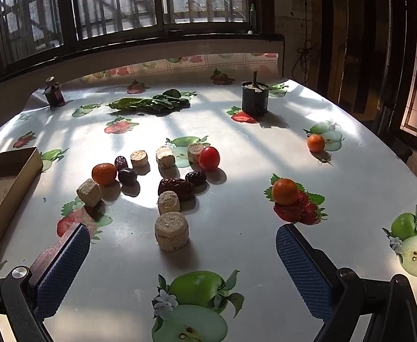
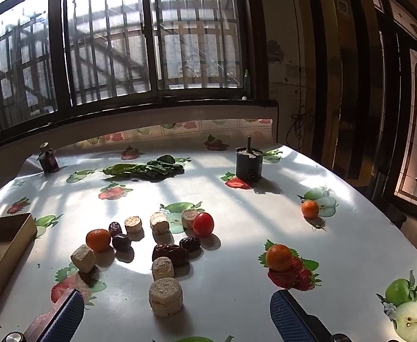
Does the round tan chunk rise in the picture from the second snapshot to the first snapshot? Yes.
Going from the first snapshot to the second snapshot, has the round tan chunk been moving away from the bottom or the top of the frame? The top.
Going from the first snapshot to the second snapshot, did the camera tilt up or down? Up.
